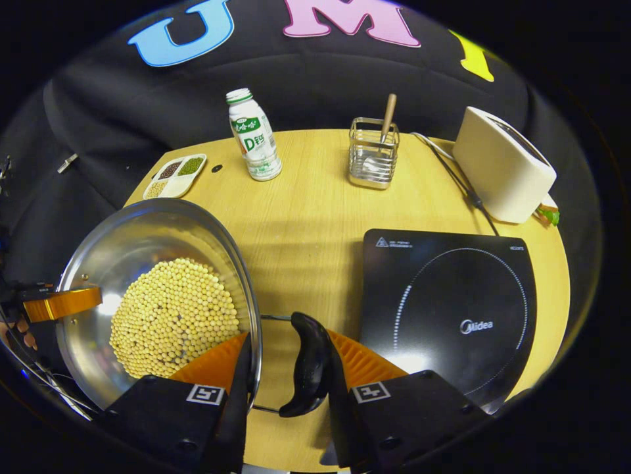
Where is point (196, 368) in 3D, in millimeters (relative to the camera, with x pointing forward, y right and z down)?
(74, -57, 76)

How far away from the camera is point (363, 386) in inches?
2.49

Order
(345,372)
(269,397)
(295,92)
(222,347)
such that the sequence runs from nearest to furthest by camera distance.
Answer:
(345,372)
(222,347)
(269,397)
(295,92)

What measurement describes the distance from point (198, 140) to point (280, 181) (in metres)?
0.43

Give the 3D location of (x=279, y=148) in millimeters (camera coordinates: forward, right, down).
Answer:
(446, -77, -234)

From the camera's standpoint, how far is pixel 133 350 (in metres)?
0.14

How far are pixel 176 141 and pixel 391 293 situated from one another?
0.75 metres

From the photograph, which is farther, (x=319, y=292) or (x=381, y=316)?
(x=319, y=292)

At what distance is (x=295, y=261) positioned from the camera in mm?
287

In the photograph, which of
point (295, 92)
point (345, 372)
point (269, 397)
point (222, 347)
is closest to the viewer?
point (345, 372)

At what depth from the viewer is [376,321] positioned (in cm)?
18.4

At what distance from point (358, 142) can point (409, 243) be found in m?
0.18

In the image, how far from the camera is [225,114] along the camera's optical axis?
0.49m

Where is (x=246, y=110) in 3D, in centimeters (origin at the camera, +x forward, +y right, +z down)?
(25.1, -9.5, -21.6)

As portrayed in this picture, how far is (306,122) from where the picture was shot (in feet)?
1.80

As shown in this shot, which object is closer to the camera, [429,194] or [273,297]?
[273,297]

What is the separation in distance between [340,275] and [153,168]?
658 mm

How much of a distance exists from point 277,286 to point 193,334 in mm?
130

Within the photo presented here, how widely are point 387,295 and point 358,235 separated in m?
0.13

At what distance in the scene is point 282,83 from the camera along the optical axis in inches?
16.79

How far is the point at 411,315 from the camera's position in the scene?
183 mm

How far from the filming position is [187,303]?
17.9cm

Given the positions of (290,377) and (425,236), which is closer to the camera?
(290,377)
